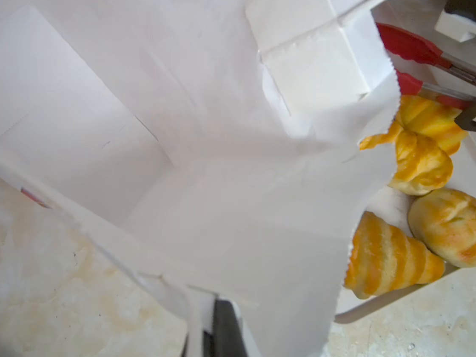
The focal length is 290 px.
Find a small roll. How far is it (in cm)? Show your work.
Location: (449, 218)
Opposite edges: (435, 253), (473, 197)
Size in pixels = √((473 - 435)² + (253 - 197)²) = 68 px
Actual size ≈ 7.0 cm
Distance = focal length · actual size / size in pixels = 290 · 7.0 / 68 = 29.9 cm
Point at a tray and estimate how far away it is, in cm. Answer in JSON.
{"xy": [472, 178], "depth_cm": 35.5}
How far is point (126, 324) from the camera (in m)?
0.31
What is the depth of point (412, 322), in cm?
31.4
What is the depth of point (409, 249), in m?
0.29
